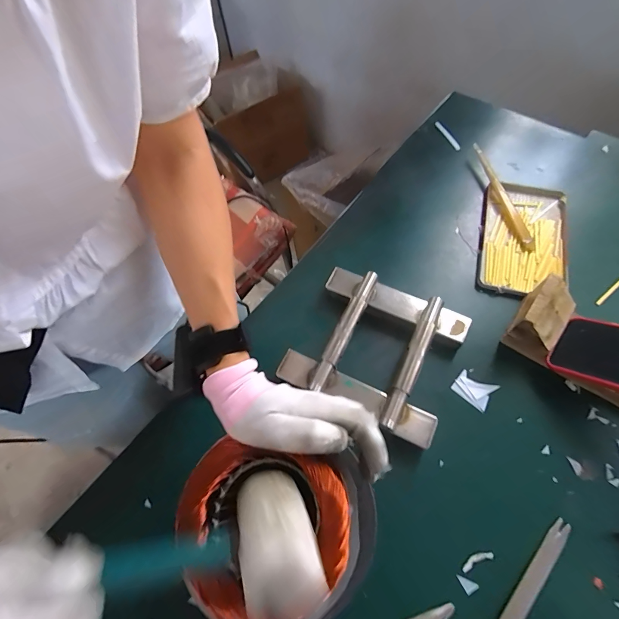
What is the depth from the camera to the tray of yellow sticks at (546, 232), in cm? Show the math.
Edge pixels: (520, 185), (520, 296)
True size across the line of sight: about 16.9 cm
Size in pixels = 296 - 185 = 111 px
Focal length: about 340 px
Depth = focal length * true size / size in pixels = 340 * 16.9 / 111 = 51.8 cm
